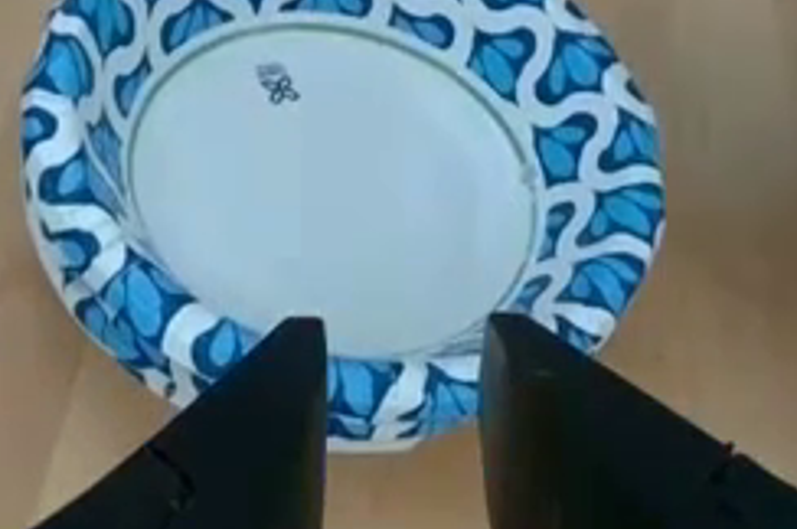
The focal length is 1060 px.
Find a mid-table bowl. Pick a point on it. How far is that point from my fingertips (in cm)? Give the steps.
Where the fingertips would meet: pixel (407, 365), depth ≈ 11.0 cm
Mid-table bowl: pixel (341, 168), depth ≈ 35.2 cm
Ahead = object depth - fingertip depth = 35.2 - 11.0 = 24.2 cm
Right of the fingertips ≈ 0.0 cm
Down from the fingertips ≈ -2.3 cm
Straight-line distance = √(ahead² + right² + down²) = √(24.2² + 0.0² + (-2.3)²) = 24.3 cm
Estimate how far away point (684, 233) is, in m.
0.37
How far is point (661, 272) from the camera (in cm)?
36.1
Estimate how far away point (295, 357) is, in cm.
9.3
